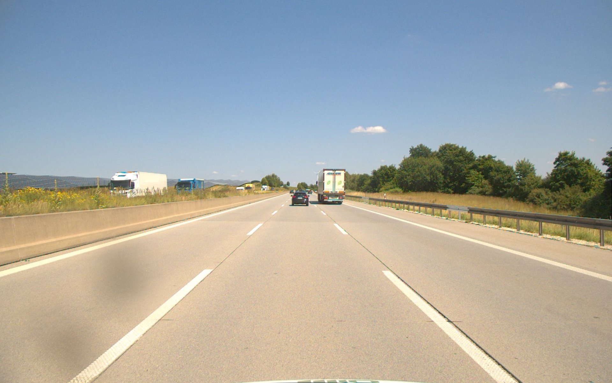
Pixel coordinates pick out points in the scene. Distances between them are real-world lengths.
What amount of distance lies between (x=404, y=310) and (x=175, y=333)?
2.96 meters

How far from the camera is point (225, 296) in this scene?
24.9 feet

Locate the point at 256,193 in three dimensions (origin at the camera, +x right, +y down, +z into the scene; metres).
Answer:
(-8.17, 0.76, 76.97)

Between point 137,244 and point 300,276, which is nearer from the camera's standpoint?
point 300,276

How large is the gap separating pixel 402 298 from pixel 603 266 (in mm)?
6106

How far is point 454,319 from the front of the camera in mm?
6283

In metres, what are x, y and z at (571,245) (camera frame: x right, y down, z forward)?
(7.84, 1.62, 15.45)

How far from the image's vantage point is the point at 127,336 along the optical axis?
5459 millimetres

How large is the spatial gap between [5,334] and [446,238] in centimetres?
1432

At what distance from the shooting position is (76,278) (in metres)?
9.09

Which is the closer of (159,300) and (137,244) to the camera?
(159,300)

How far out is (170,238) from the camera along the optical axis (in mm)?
16557

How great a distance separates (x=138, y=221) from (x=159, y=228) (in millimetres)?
2228

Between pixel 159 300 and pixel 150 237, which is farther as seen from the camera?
pixel 150 237

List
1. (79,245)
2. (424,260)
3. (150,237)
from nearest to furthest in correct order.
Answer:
(424,260) < (79,245) < (150,237)

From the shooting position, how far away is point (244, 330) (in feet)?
18.8

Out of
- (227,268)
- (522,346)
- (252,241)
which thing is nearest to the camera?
(522,346)

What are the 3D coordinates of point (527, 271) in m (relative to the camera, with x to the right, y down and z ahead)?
(4.28, 1.57, 10.19)

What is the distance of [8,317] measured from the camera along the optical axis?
6301 millimetres

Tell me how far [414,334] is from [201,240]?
11495 mm

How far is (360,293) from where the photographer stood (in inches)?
311

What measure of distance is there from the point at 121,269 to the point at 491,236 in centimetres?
1299

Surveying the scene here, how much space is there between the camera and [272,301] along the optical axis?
7.24 m
